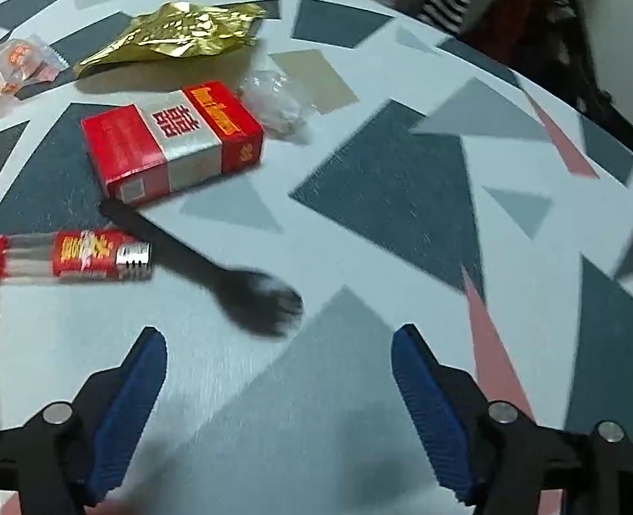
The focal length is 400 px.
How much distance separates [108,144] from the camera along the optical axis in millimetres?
177

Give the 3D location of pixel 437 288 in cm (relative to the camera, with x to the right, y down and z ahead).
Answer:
(6.1, 1.6, 19.8)

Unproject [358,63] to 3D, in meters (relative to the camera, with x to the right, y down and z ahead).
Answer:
(0.038, -0.166, 0.317)

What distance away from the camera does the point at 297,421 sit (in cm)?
14.9

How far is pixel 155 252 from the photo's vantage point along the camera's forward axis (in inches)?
6.85

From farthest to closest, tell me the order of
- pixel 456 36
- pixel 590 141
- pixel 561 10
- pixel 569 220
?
1. pixel 561 10
2. pixel 456 36
3. pixel 590 141
4. pixel 569 220

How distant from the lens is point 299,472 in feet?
0.450

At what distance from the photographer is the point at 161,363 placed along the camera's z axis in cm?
10.9

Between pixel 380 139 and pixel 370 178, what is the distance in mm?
41

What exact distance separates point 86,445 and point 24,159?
202mm

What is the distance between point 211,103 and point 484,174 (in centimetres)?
18.8

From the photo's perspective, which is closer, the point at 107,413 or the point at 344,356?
the point at 107,413

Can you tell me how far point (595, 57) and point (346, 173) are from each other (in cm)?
119.9

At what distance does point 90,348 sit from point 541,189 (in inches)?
12.10

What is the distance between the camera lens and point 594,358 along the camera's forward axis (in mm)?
193

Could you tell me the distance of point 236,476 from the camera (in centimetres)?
13.2

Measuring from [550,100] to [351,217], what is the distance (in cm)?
34.3

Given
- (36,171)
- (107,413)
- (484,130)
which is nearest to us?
(107,413)

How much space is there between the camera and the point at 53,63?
22.8cm

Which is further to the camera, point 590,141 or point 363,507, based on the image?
point 590,141

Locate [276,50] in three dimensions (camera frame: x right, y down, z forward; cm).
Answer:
(-3.0, -17.2, 30.3)

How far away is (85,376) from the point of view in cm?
13.8
